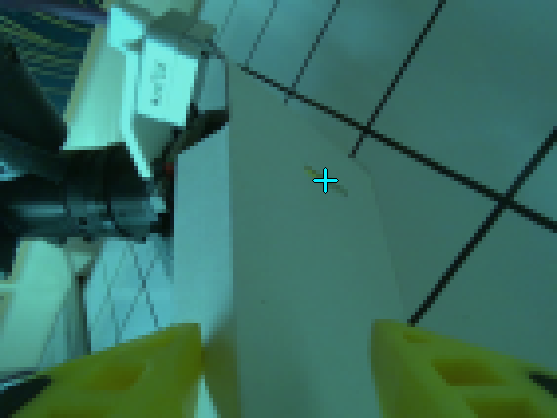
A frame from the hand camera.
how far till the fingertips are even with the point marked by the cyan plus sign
Still 0.091 m.
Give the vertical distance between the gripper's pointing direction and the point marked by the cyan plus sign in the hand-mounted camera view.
0.011 m up in the tool frame.
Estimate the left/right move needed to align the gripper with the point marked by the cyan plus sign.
That's 0.021 m right.
